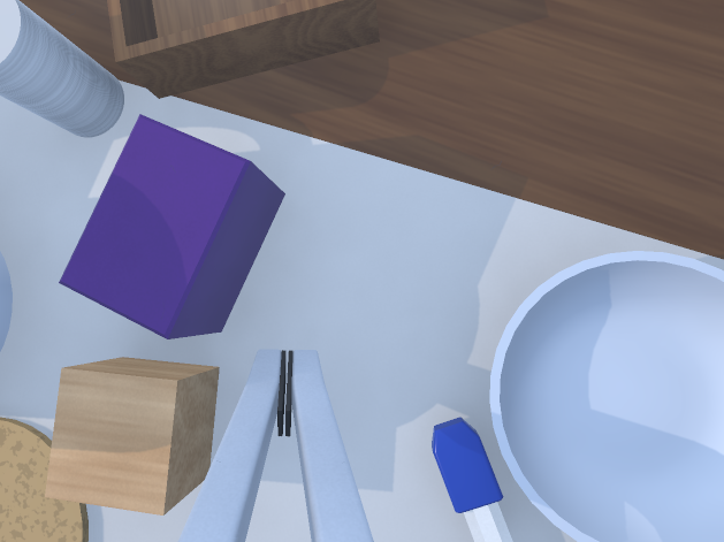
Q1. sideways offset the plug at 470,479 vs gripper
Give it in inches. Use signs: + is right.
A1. 2.3

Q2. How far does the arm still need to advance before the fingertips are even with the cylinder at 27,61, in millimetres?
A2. 30

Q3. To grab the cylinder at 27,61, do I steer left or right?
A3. left

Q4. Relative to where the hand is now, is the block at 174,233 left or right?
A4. left

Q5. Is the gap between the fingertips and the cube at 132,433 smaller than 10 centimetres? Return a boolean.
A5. True

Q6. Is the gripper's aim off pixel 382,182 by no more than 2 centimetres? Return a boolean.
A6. False

